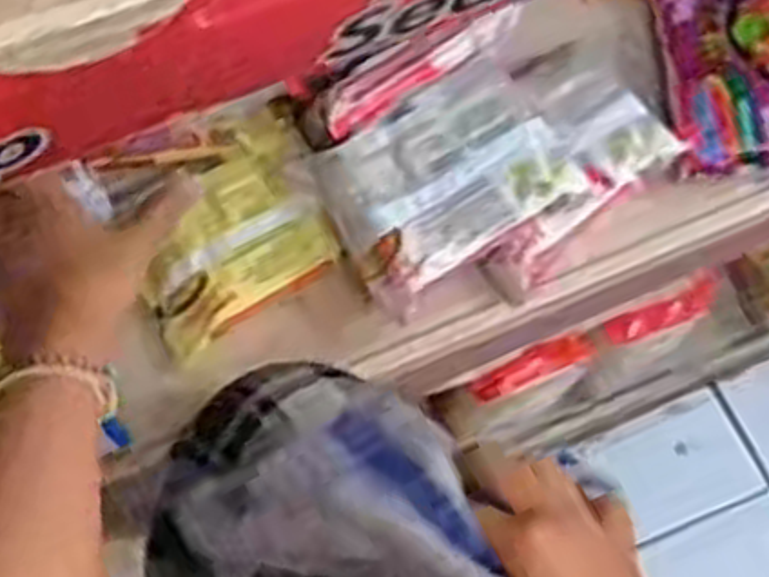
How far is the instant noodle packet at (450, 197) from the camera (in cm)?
70.6
